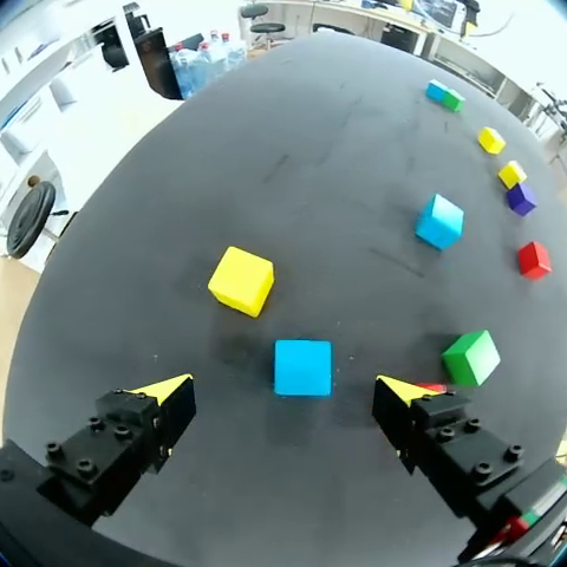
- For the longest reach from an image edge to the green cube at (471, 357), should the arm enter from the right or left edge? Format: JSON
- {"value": "left"}
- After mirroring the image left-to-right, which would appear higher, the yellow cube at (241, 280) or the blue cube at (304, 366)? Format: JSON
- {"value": "the yellow cube"}
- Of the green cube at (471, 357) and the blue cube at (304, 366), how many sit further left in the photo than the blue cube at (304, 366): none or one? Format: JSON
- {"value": "none"}
